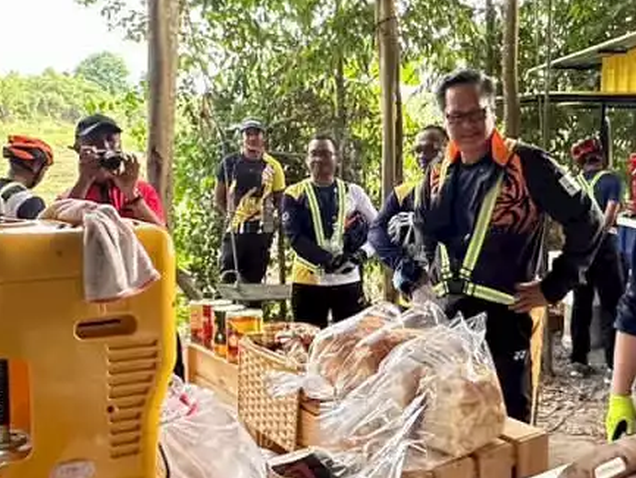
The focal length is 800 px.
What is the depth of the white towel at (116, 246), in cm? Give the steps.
Endpoints: (108, 205), (108, 301)
Real size: about 16.8 cm
Apparent size = 301 - 205 = 96 px
Distance = focal length * real size / apparent size = 800 * 16.8 / 96 = 140.0 cm
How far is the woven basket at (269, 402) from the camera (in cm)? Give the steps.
Endpoints: (269, 348), (266, 448)
Real size: about 30.1 cm
Apparent size = sqrt((269 - 266)^2 + (448 - 348)^2) = 100 px
Distance = focal length * real size / apparent size = 800 * 30.1 / 100 = 240.8 cm
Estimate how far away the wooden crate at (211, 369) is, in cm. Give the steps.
Endpoints: (190, 337), (235, 409)
Real size: about 31.0 cm
Apparent size = sqrt((235 - 190)^2 + (409 - 337)^2) = 85 px
Distance = focal length * real size / apparent size = 800 * 31.0 / 85 = 291.8 cm
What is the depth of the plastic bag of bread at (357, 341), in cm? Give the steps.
Endpoints: (305, 394), (433, 301)
Real size: about 44.0 cm
Apparent size = sqrt((433 - 305)^2 + (394 - 301)^2) = 158 px
Distance = focal length * real size / apparent size = 800 * 44.0 / 158 = 222.8 cm
